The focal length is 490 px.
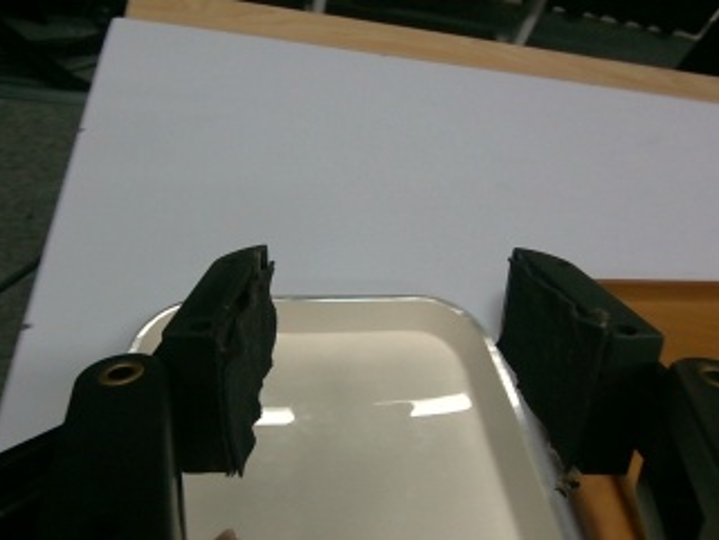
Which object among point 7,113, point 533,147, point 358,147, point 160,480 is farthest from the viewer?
point 7,113

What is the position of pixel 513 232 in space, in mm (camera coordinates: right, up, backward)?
(91, 22, -292)

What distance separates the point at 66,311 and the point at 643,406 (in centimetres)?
20.3

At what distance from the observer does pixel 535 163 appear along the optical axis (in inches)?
13.53

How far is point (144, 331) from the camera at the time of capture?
0.178 m

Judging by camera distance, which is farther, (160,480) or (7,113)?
(7,113)

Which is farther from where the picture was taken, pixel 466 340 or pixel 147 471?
pixel 466 340

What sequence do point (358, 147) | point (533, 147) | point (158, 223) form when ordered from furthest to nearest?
point (533, 147)
point (358, 147)
point (158, 223)

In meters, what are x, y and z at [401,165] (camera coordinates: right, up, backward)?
(0.026, 0.065, -0.306)

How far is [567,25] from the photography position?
2215mm

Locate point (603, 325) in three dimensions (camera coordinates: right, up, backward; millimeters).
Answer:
(37, -8, -75)

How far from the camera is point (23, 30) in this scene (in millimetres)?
1131

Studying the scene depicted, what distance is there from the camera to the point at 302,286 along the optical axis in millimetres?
231

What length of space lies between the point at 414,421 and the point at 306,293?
7.5cm

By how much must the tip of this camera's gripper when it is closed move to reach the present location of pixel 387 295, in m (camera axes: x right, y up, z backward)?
(0.006, -0.005, -0.109)

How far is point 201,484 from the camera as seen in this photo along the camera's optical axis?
168 millimetres

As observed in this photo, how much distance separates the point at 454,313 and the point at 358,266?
55 millimetres

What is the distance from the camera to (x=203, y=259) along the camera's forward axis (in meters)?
0.227

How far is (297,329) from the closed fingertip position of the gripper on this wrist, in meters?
0.110

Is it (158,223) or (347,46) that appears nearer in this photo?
(158,223)

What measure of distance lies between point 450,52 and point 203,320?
44.1cm

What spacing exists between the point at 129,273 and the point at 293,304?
0.075m

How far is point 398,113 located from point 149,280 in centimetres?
20.9

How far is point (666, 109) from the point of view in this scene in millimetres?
449

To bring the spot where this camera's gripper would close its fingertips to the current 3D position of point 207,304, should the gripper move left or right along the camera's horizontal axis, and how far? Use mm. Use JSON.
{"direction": "left", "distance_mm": 32}

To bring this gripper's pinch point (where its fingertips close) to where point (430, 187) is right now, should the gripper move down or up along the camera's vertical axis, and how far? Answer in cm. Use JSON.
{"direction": "up", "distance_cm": 5.7}

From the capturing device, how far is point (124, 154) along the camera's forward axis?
0.837 feet
